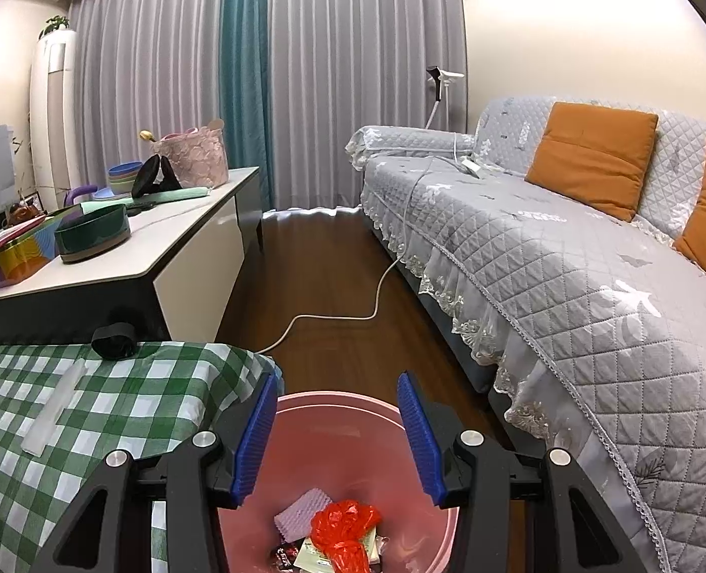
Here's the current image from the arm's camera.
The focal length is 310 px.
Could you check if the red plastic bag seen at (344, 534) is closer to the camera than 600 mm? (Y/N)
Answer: Y
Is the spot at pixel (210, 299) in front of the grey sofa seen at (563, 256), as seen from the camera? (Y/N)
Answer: N
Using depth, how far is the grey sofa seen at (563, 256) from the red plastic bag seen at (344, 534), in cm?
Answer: Around 46.6 cm, point to point.
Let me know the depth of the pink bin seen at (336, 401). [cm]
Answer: Estimated at 32.4 cm.
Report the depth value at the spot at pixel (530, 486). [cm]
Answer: That's 6.0 cm.
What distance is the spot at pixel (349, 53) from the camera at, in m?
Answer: Maybe 1.675 m.
